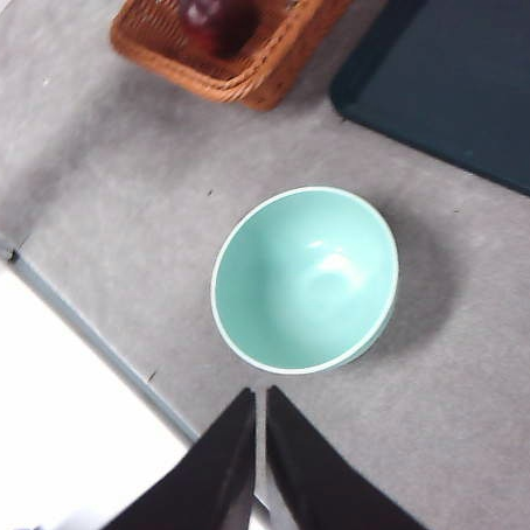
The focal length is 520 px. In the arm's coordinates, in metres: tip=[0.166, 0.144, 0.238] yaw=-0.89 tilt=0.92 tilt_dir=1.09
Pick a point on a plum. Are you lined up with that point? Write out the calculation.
Plum: pixel (214, 22)
Going straight down, the gripper lands at: (433, 480)
Offset right in the picture ≈ -0.118 m
Offset up in the picture ≈ 0.357 m
Picture right, in the arm's axes = (cos(yaw), sin(yaw)) = (cos(-0.89), sin(-0.89)) = (0.629, -0.777)
Picture up, in the arm's axes = (-sin(yaw), cos(yaw)) = (0.777, 0.629)
Move = offset right × picture right + offset up × picture up = -0.118 × (0.629, -0.777) + 0.357 × (0.777, 0.629) = (0.203, 0.316) m
New position = tip + move = (0.166, 0.144) + (0.203, 0.316) = (0.369, 0.460) m
Length of the move = √(0.203² + 0.316²) = 0.376 m
Lined up (within 0.02 m)? 0.376 ≥ 0.02, so no
